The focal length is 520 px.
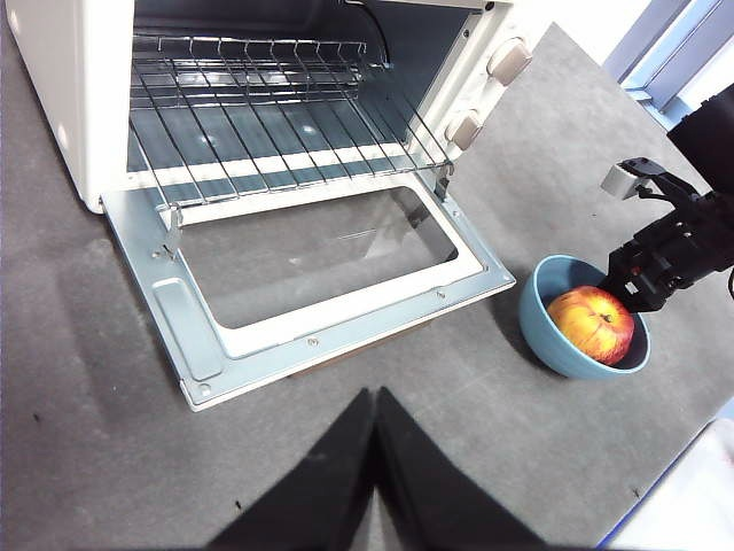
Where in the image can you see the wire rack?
(263, 109)

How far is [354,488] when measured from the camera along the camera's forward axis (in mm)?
89

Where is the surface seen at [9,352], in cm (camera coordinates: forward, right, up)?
(30.7, -21.5, -4.5)

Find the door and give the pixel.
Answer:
(229, 357)

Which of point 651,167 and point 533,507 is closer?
point 533,507

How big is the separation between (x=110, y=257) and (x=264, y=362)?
0.142m

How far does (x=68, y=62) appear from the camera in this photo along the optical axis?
11.21 inches

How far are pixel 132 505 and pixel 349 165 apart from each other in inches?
12.23

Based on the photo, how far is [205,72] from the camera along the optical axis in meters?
0.486

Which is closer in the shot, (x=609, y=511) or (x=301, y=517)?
(x=301, y=517)

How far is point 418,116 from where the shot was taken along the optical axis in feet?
1.523

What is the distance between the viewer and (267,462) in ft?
1.083

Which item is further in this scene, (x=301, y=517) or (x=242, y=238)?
(x=242, y=238)

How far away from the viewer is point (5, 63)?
429mm

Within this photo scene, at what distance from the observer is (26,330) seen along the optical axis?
1.044ft

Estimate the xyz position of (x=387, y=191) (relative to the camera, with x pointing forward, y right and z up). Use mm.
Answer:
(533, 12, 87)

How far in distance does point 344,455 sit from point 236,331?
25.5cm

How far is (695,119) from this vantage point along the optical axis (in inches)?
14.50

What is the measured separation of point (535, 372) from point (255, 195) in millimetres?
286
